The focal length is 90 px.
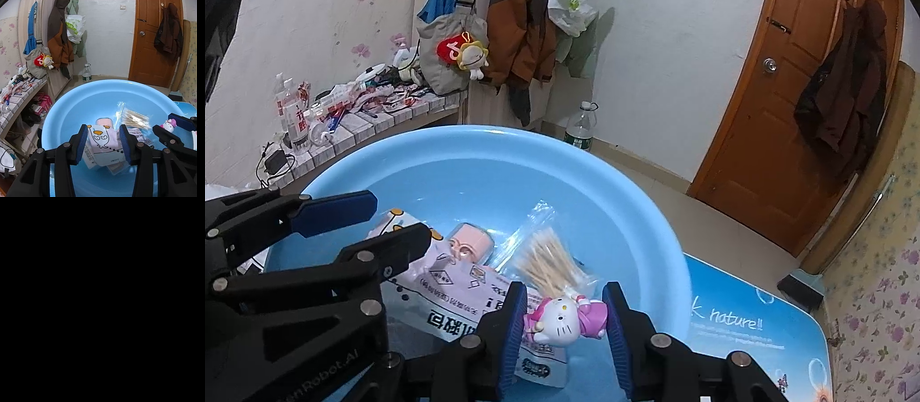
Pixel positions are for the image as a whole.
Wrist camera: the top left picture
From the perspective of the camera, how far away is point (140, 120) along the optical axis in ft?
0.646

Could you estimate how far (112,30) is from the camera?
1.067 meters

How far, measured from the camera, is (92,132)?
12.8cm

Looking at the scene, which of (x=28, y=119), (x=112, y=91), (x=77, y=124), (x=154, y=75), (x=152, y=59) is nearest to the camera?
(x=77, y=124)

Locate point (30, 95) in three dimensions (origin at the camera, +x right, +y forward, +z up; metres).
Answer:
(-0.567, 0.620, 0.034)

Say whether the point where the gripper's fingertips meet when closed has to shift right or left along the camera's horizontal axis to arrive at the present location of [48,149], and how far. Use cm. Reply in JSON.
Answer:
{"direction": "left", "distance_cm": 6.6}

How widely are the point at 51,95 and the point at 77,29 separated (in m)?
0.774

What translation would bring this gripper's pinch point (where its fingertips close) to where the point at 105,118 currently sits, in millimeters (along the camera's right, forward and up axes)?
(11, 93, -6)

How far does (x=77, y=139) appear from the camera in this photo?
0.287 ft

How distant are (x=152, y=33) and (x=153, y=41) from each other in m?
0.121

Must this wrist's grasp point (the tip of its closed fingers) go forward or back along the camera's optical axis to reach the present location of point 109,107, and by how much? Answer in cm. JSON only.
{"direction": "forward", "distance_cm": 9.8}

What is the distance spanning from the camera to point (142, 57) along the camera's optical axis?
1234mm

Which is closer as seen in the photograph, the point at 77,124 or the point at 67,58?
the point at 77,124

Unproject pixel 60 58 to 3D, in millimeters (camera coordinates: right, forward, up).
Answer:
(-373, 783, 388)

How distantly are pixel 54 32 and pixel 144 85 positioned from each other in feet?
2.792

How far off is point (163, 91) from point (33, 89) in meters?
1.811

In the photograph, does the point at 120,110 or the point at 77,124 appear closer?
the point at 77,124

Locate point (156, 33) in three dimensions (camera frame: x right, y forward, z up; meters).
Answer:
(0.828, 0.910, 0.978)

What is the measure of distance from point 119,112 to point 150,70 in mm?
1466

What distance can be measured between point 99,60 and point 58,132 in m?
1.419

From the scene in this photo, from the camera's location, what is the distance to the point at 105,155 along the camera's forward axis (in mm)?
104

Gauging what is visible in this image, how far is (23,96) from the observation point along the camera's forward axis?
1.783 feet

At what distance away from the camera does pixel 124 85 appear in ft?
0.714

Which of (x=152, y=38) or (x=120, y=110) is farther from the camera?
(x=152, y=38)

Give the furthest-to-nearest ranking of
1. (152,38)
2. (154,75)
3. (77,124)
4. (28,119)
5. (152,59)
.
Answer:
(154,75) → (152,59) → (152,38) → (28,119) → (77,124)

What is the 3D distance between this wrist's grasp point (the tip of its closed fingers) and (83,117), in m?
0.081

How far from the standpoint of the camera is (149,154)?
5.7cm
